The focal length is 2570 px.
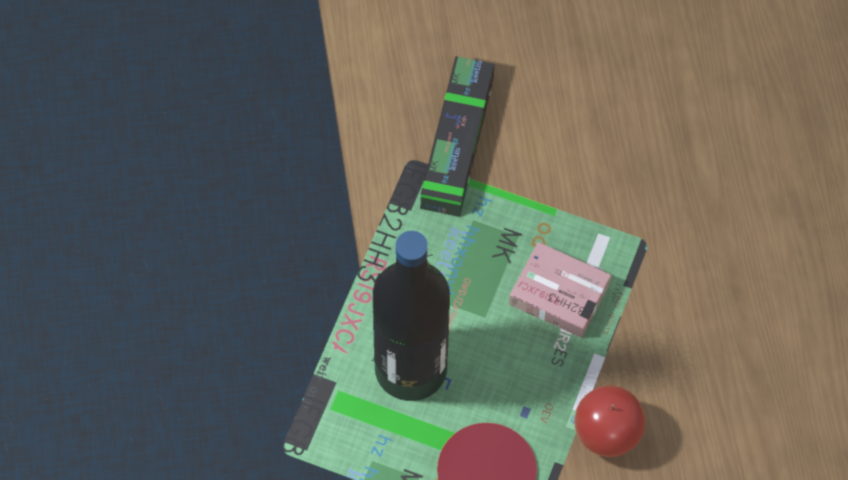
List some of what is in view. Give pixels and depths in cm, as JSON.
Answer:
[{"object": "box", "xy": [559, 289], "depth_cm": 268.3}]

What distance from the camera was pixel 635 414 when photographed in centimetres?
258.8

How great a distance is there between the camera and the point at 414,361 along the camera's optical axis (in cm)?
255.9

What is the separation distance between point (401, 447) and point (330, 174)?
910 millimetres

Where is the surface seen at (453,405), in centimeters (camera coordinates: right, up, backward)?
(3.0, -17.1, -265.5)

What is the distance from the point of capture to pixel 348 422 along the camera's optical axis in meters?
2.646

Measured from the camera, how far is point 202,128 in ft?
11.533

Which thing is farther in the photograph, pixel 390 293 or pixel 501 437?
pixel 501 437

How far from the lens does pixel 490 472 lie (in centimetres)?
262.0

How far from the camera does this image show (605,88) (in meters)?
2.814

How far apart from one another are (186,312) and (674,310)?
2.970ft

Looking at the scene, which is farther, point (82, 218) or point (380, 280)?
point (82, 218)

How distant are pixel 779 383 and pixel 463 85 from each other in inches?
18.34

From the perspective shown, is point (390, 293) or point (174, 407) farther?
point (174, 407)

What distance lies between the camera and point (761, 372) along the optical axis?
8.770 ft

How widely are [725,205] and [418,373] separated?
0.406 m

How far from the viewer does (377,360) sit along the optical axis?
2612mm

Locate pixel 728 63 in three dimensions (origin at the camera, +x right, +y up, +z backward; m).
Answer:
(0.335, 0.194, -2.828)
